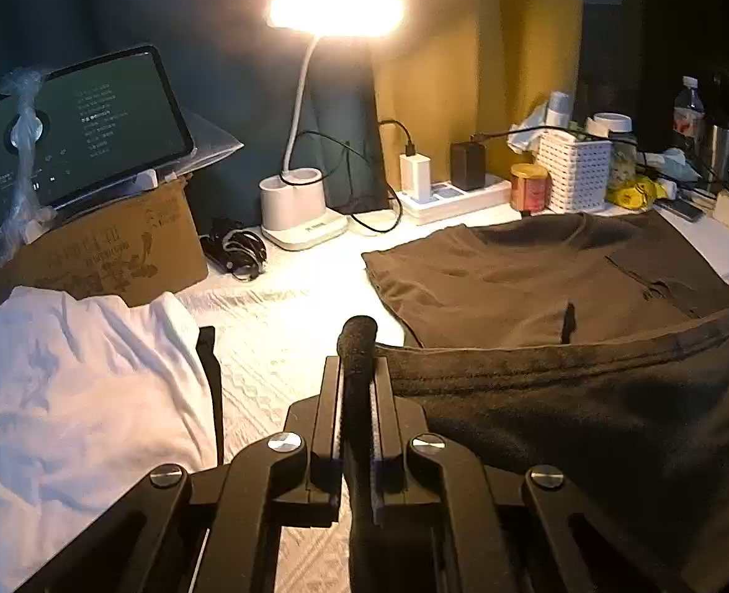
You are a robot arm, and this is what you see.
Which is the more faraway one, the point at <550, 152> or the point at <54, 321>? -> The point at <550, 152> is further away.
